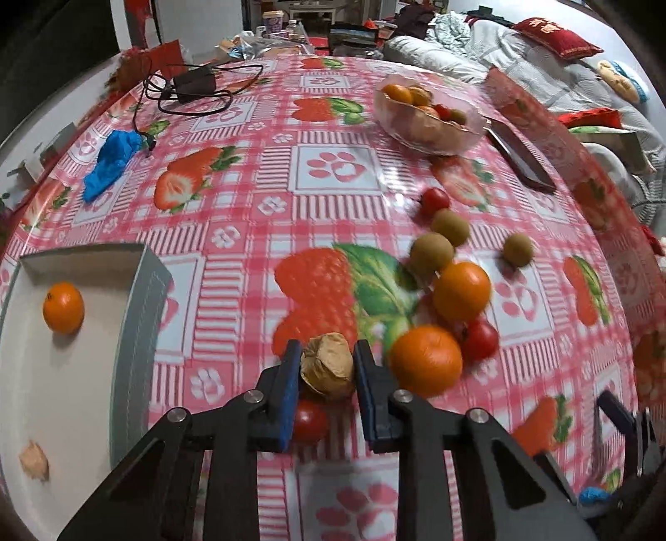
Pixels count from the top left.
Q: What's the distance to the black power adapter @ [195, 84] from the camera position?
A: 25.8 centimeters
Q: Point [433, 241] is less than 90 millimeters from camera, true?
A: No
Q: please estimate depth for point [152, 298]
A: 11.8 centimeters
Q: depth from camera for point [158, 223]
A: 16.2 centimeters
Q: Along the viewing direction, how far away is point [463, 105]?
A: 20.8 centimeters
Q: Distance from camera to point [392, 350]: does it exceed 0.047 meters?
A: Yes
